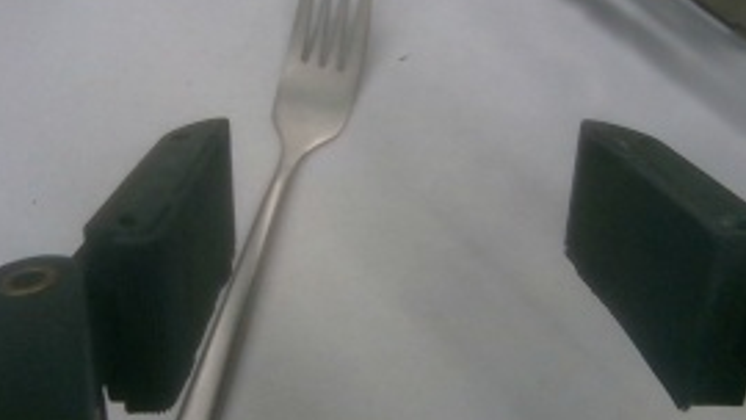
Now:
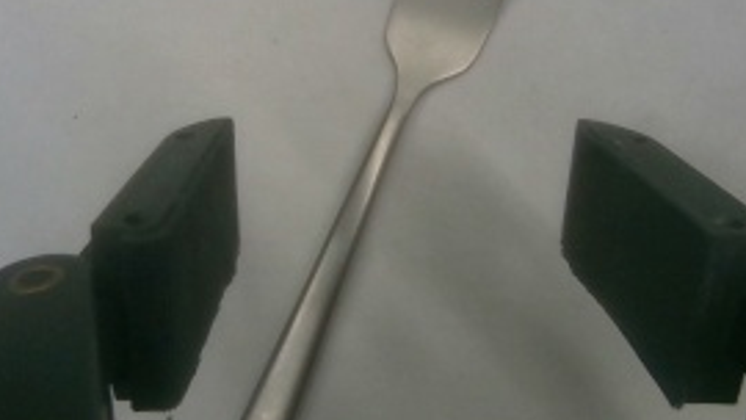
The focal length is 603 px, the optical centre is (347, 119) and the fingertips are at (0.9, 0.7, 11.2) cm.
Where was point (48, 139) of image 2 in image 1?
[11, 221]
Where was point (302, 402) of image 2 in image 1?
[219, 419]
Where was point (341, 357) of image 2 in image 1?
[250, 381]
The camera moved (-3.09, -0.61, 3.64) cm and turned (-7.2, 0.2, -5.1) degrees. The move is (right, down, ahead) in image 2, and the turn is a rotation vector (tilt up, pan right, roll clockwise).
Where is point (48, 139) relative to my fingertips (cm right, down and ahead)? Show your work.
In image 1: (11, 221)
Lens distortion: small
With the camera's turn undone = (11, 221) rotated by (7.2, -0.2, 5.1) degrees = (7, 115)
Parallax in x = 7 - 48 = -41 px
Pixels from centre = 7 - 347 = -340 px
Depth = (focal length * move right - pixels from centre * move ahead) / parallax = (603 * (-3.09) - (-340) * 3.64) / (-41) = (-1863.27 - (-1237.6)) / (-41) = -625.67 / (-41) = 15.3 cm
Right of the camera = (x - centre x) * depth / focal length = (48 - 347) * 15.3 / 603 = -7.6 cm
Down from the camera = (y - centre y) * depth / focal length = (139 - 119) * 15.3 / 603 = 0.5 cm
From the fingertips = (right, down, depth) - fingertips = (-7.6, 0.5, 15.3) - (0.9, 0.7, 11.2) = (-8.5, -0.2, 4.1) cm
Is that point where the fingertips would close? no
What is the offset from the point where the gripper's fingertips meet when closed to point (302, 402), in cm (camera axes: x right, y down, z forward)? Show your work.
In image 1: (219, 419)
Lens distortion: small
With the camera's turn undone = (219, 419) rotated by (7.2, -0.2, 5.1) degrees = (202, 318)
Parallax in x = 202 - 302 = -100 px
Pixels from centre = 202 - 347 = -145 px
Depth = (focal length * move right - pixels from centre * move ahead) / parallax = (603 * (-3.09) - (-145) * 3.64) / (-100) = (-1863.27 - (-527.8)) / (-100) = -1335.47 / (-100) = 13.4 cm
Right of the camera = (x - centre x) * depth / focal length = (302 - 347) * 13.4 / 603 = -1.0 cm
Down from the camera = (y - centre y) * depth / focal length = (402 - 119) * 13.4 / 603 = 6.3 cm
From the fingertips = (right, down, depth) - fingertips = (-1.0, 6.3, 13.4) - (0.9, 0.7, 11.2) = (-1.9, 5.6, 2.2) cm
Is that point where the fingertips would close? no
